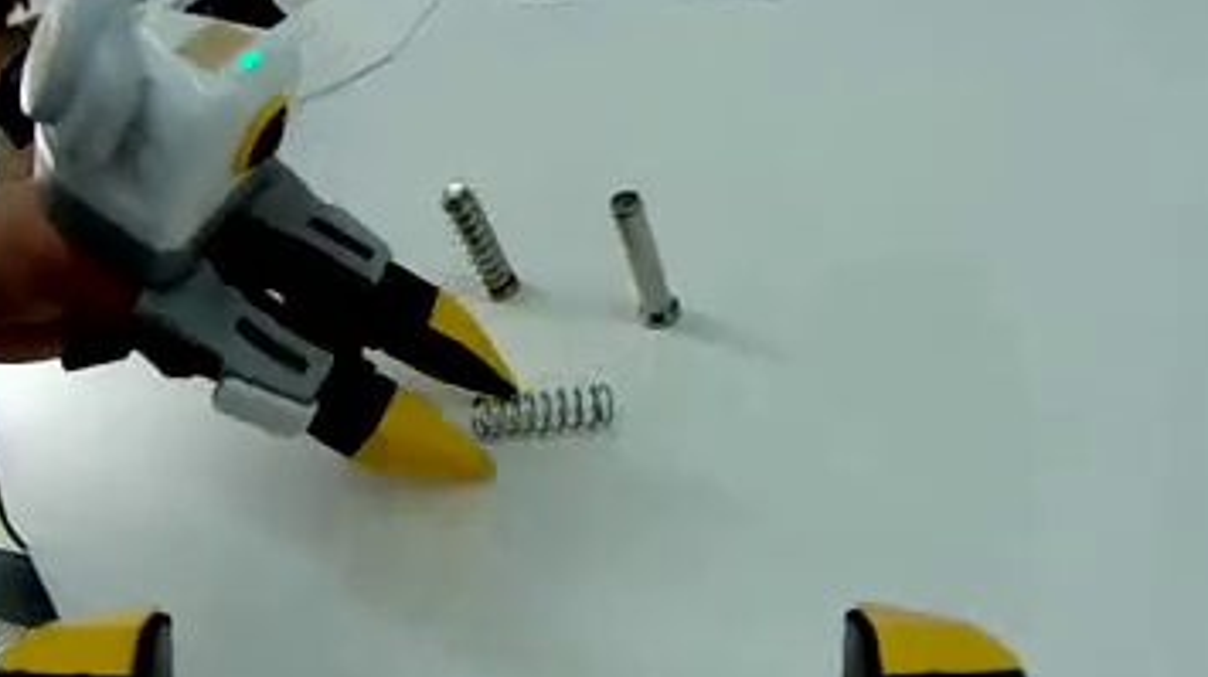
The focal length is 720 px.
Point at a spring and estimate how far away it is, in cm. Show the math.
Pixel: (559, 409)
Endpoints: (470, 417), (612, 404)
Size in pixels = sqrt((612 - 470)**2 + (417 - 404)**2) = 143 px
Actual size ~ 5.4 cm
Distance from the camera = focal length * actual size / size in pixels = 720 * 5.4 / 143 = 27.2 cm
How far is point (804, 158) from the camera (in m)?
0.32
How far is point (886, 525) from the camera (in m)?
0.18
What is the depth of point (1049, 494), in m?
0.16
